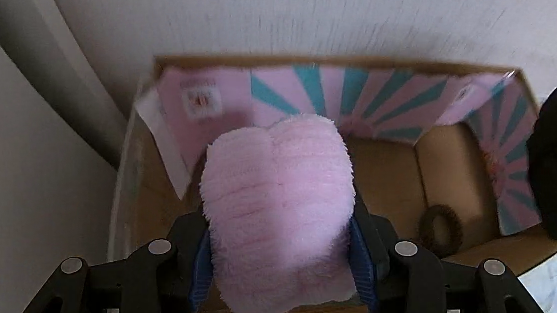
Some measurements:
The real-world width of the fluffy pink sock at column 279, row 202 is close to 4.8 cm.
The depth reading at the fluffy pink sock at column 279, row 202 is 9.2 cm.
